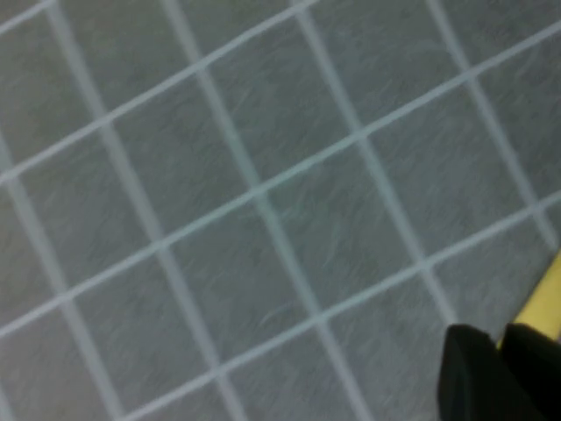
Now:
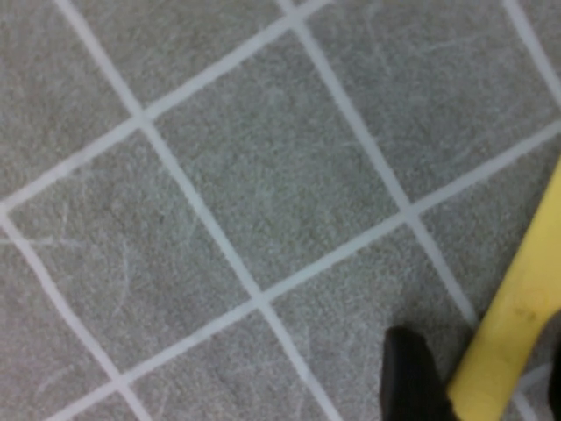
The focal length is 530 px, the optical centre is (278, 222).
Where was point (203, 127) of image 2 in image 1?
[374, 151]
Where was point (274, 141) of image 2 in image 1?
[418, 162]
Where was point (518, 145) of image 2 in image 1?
out of view
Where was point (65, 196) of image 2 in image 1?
[284, 189]
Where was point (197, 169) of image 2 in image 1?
[367, 177]
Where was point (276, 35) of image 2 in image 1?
[424, 98]
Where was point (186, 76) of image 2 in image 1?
[366, 120]
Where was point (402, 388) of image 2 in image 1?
on the gripper
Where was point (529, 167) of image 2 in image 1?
out of view
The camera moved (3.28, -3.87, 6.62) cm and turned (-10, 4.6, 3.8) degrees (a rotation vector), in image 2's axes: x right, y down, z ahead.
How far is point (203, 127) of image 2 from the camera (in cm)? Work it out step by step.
In image 1: (374, 151)
Lens distortion: small
Corrected for the turn = (374, 151) rotated by (10, -4.6, -3.8) degrees = (325, 50)
Shift in x = 325 - 203 = 122 px
Pixels from centre = 325 - 278 = 47 px
Depth = (focal length * move right - pixels from centre * move ahead) / shift = (530 * 3.28 - 47 * 6.62) / 122 = (1738.4 - 311.14) / 122 = 1427.26 / 122 = 11.7 cm
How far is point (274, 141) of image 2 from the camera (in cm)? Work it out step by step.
In image 1: (418, 162)
Lens distortion: small
Corrected for the turn = (418, 162) rotated by (10, -4.6, -3.8) degrees = (370, 59)
Shift in x = 370 - 274 = 96 px
Pixels from centre = 370 - 278 = 92 px
Depth = (focal length * move right - pixels from centre * move ahead) / shift = (530 * 3.28 - 92 * 6.62) / 96 = (1738.4 - 609.04) / 96 = 1129.36 / 96 = 11.8 cm
